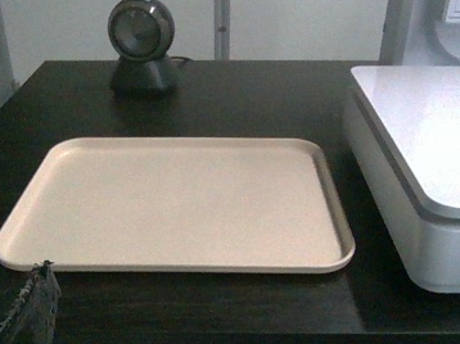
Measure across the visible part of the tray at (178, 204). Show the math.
Physical span ≈ 30.3 cm
Opposite edges: (17, 203), (341, 206)
Span in pixels = sqrt((341 - 17)^2 + (206 - 203)^2) = 324 px
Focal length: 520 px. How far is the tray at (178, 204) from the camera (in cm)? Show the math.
Depth = focal length * physical span / span in pixels = 520 * 30.3 / 324 = 48.6 cm
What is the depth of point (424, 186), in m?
0.365
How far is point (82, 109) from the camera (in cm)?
69.9
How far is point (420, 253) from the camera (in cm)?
36.9
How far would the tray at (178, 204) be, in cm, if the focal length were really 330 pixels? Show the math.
Depth = focal length * physical span / span in pixels = 330 * 30.3 / 324 = 30.9 cm
